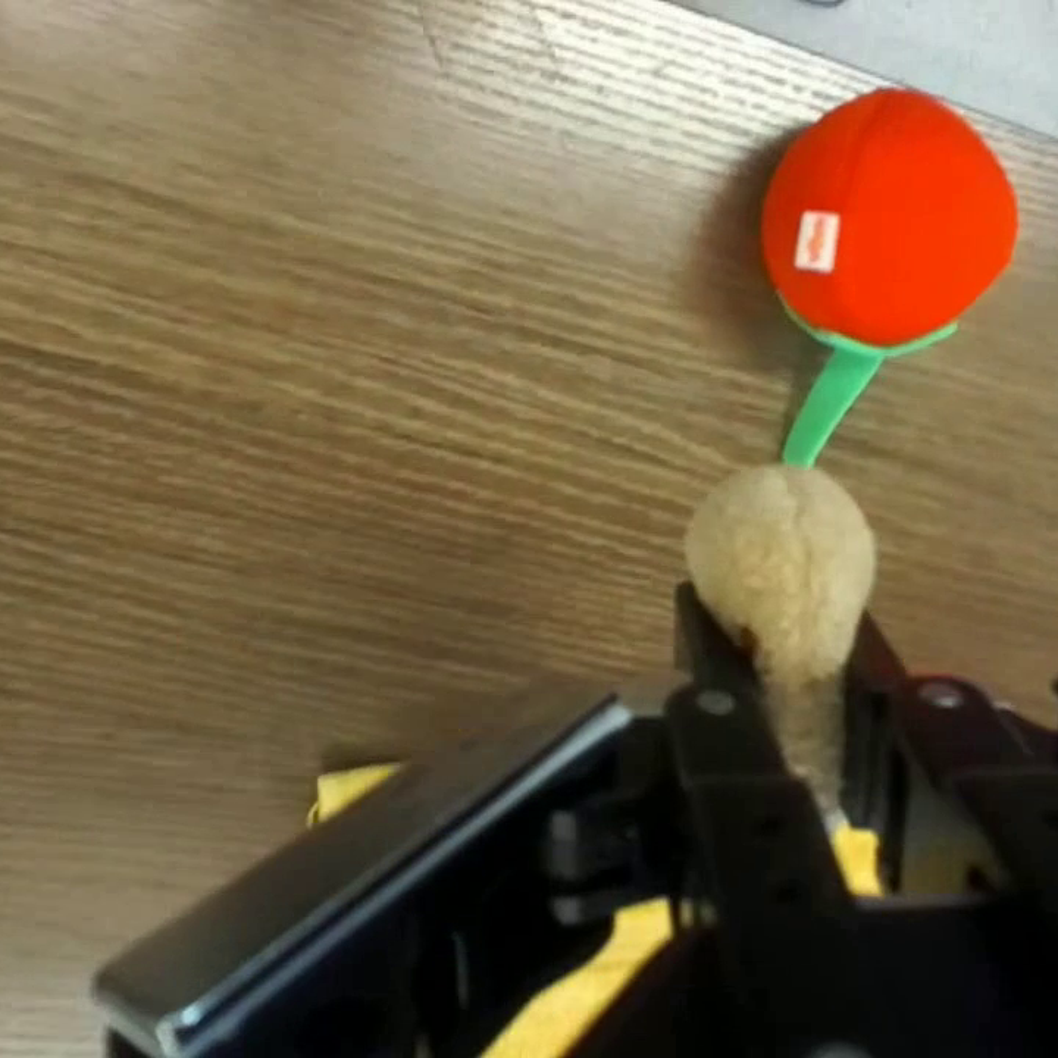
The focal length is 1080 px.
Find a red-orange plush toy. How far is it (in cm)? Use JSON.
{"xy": [888, 215], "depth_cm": 21.6}
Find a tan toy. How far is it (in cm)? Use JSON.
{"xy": [789, 622], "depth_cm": 14.4}
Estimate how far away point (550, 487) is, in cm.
24.9
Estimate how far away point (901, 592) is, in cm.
27.4
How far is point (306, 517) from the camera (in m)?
0.24
